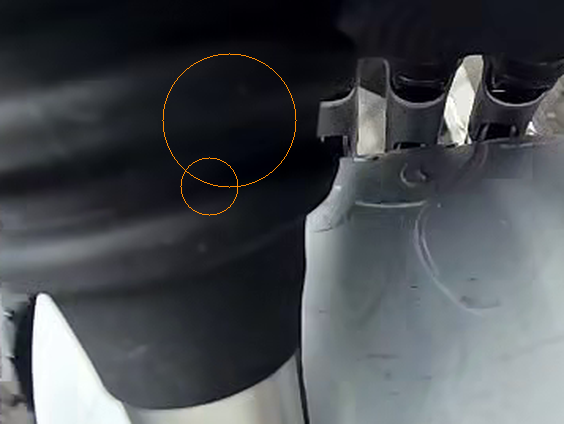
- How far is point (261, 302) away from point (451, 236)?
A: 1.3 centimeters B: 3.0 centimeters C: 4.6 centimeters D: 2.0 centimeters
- C
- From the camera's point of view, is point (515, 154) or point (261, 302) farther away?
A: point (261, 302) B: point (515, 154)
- B
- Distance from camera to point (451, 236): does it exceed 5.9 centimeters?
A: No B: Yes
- B
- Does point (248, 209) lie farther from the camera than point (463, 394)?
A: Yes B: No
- B
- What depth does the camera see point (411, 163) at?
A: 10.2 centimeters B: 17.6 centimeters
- A
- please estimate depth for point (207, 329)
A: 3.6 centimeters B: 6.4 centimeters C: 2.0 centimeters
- B
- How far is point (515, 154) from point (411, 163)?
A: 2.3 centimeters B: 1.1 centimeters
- A
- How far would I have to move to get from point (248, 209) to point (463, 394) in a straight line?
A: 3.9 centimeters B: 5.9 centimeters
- B
